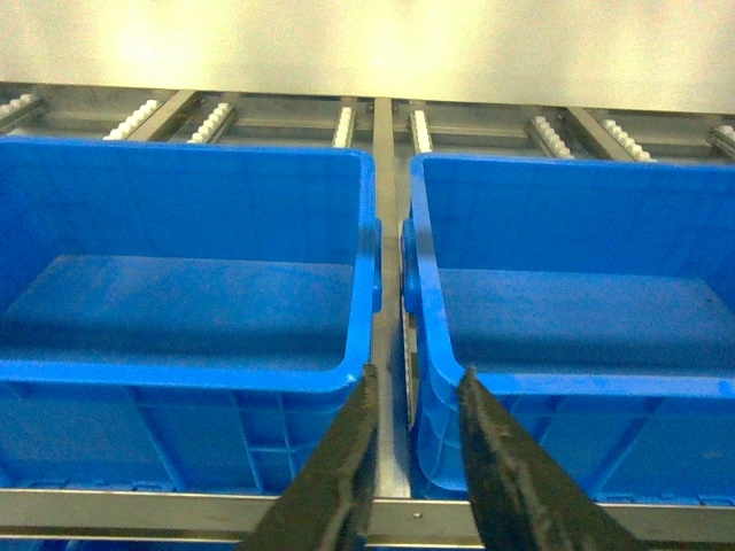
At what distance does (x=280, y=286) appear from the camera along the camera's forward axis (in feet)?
1.851

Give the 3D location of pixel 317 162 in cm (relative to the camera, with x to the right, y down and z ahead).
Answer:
(-6.0, -13.7, 50.4)

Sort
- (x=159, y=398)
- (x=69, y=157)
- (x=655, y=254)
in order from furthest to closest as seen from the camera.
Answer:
(x=655, y=254) → (x=69, y=157) → (x=159, y=398)

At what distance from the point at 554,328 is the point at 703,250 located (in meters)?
0.230

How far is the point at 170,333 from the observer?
51.1 centimetres

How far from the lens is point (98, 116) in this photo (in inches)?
43.27

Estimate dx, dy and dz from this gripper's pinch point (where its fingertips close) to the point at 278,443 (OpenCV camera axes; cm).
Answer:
(-7.3, 8.3, 21.3)

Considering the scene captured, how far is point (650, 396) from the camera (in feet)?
0.880

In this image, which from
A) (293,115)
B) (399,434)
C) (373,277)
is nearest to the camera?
(373,277)

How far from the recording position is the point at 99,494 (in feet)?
1.167

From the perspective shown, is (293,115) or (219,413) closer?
(219,413)

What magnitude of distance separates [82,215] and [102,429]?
1.148ft

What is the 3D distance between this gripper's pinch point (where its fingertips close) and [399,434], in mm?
322

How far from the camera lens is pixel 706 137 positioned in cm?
110.4

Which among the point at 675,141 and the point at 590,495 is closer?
the point at 590,495

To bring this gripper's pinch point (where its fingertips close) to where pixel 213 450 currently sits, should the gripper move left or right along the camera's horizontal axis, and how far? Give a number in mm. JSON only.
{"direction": "left", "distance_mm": 120}

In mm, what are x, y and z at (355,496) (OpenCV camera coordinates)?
(-2, 31, 69)

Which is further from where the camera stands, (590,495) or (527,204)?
(527,204)

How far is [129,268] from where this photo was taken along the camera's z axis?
581 millimetres

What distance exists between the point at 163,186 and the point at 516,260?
17.14 inches

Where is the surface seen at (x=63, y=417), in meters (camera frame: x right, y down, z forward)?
(-0.199, 0.084, 0.298)

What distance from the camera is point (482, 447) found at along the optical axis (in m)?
0.082

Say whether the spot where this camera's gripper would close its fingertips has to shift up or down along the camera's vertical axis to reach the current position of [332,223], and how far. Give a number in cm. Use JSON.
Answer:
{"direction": "up", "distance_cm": 10.0}

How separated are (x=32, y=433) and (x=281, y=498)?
338mm

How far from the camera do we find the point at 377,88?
3.521 ft

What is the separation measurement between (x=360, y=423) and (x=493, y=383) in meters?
0.204

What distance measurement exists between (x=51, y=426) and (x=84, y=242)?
348mm
